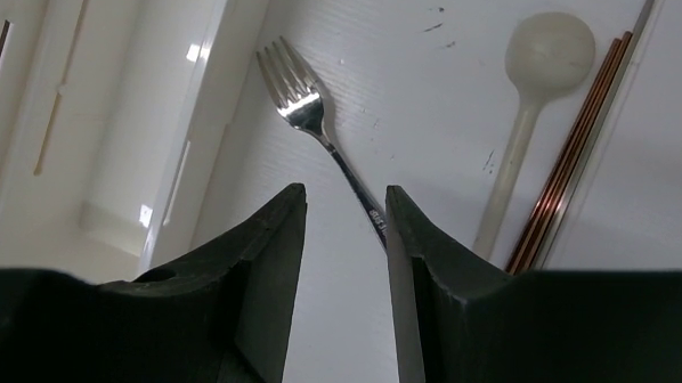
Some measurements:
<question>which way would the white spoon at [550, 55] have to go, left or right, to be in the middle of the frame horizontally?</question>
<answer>Left.</answer>
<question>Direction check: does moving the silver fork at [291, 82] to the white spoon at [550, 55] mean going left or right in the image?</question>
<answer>Right.</answer>
